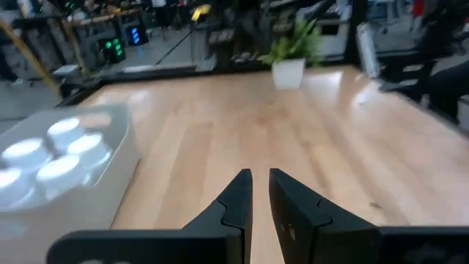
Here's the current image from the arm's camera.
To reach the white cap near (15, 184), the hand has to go left.
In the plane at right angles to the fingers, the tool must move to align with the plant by eleven centimetres to the right and six centimetres up.
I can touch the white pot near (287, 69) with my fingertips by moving ten centimetres to the right, one centimetre up and forty-three centimetres forward.
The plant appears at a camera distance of forty-eight centimetres.
